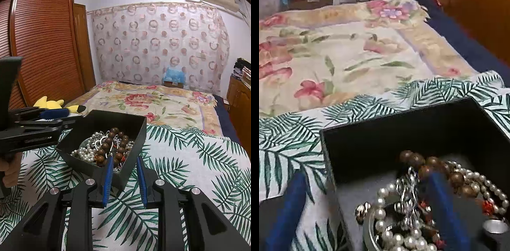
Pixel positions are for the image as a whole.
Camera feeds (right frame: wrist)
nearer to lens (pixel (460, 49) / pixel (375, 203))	pixel (375, 203)
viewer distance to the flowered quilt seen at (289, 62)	88.2 centimeters
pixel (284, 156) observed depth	23.7 centimeters
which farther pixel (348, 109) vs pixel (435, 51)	pixel (435, 51)
